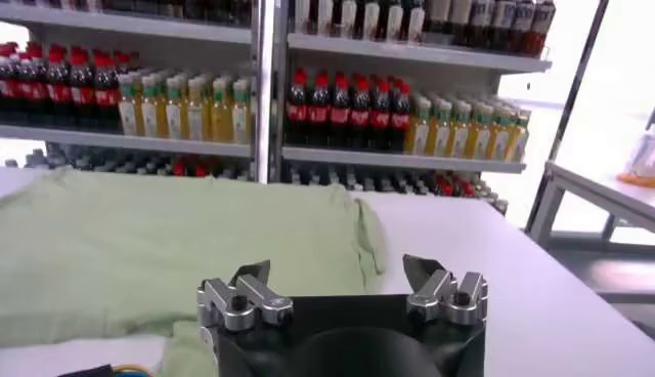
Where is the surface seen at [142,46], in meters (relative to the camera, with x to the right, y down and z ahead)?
(-0.557, -0.439, 0.993)

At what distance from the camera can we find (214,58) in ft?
3.342

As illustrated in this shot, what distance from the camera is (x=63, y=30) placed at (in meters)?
0.954

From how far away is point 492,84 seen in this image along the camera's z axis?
3.803ft

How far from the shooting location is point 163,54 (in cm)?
100.2

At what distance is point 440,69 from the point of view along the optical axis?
1.126 m

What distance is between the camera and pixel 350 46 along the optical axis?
864 mm

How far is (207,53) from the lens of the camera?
101.4cm

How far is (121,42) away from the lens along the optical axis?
980 millimetres

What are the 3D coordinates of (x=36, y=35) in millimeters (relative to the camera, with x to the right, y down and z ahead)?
(-838, -453, 955)

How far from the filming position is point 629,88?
6.026ft
